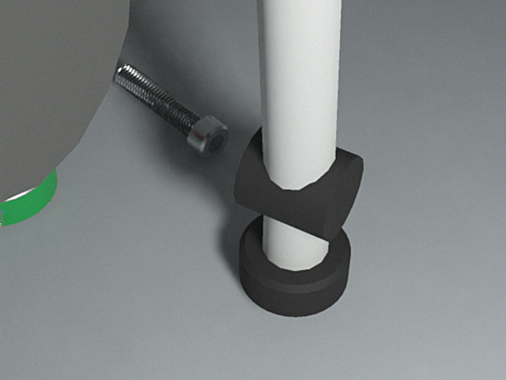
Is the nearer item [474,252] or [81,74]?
[81,74]

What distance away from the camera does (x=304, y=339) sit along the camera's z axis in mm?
739

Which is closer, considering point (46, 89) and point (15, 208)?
point (46, 89)

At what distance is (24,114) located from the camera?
0.646 ft

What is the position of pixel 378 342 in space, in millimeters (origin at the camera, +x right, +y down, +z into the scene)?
(85, 103, 738)

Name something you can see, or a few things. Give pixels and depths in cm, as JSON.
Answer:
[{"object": "bolt", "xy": [175, 112], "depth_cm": 85.5}]

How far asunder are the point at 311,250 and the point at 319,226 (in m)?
0.05

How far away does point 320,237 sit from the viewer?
26.94 inches

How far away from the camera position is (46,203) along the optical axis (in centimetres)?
81.1

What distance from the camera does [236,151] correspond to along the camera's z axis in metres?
0.86

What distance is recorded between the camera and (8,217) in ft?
2.60

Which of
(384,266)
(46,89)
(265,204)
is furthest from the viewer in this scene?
(384,266)

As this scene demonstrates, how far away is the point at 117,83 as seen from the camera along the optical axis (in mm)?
895

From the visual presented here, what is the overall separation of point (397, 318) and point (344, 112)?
0.682 feet

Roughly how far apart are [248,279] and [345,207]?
89 millimetres

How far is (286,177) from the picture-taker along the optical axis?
2.186 feet

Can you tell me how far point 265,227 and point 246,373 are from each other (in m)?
0.10

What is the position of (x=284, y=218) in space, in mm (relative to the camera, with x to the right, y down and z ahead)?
(20, 18, 688)
